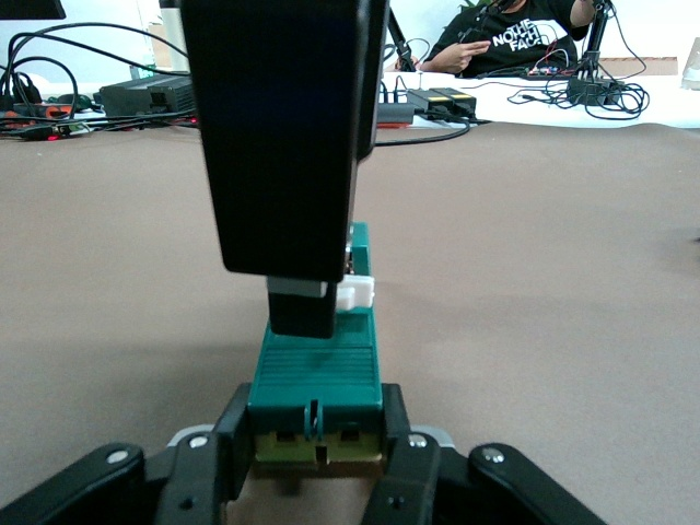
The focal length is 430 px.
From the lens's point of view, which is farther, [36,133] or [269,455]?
[36,133]

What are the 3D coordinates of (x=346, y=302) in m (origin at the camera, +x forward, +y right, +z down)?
(0.155, -0.003, 0.013)

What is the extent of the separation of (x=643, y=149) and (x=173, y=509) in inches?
23.01

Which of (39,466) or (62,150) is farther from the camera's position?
(62,150)

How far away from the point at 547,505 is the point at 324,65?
10.1 centimetres

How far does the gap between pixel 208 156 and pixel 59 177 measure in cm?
44.6

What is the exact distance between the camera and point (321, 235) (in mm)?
100

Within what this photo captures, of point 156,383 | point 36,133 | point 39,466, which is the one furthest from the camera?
point 36,133

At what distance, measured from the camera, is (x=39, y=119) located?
60.9 cm

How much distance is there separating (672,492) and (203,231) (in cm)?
29.7

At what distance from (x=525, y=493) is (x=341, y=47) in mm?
101

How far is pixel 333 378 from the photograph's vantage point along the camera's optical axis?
141 mm

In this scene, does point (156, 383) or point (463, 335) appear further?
point (463, 335)

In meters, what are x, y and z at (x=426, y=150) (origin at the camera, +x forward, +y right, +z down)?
(0.497, 0.085, -0.137)

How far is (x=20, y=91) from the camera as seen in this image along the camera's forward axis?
661 mm

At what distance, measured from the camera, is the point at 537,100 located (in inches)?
31.70

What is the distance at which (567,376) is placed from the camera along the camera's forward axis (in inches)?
7.12

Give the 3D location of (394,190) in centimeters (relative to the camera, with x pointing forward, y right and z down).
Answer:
(38.1, 3.7, -6.9)

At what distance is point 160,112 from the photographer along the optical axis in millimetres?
638

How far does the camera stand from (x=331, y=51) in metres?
0.08

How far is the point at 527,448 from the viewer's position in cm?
15.0

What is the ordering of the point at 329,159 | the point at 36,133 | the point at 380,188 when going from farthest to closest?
the point at 36,133 → the point at 380,188 → the point at 329,159

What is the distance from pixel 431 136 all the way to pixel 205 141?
1.673 ft
